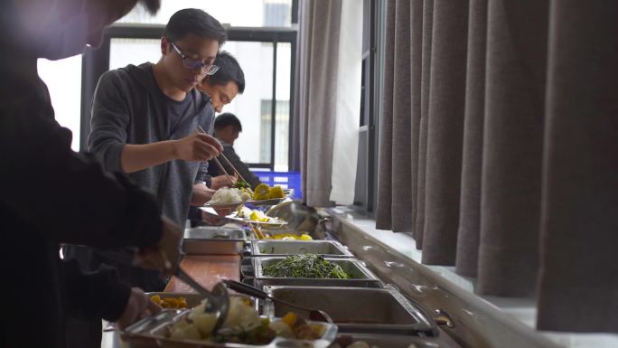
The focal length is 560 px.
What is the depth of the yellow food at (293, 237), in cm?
315.6
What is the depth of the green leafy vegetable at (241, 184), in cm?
268.3
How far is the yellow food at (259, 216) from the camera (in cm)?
332.2
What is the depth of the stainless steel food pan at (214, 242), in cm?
278.3
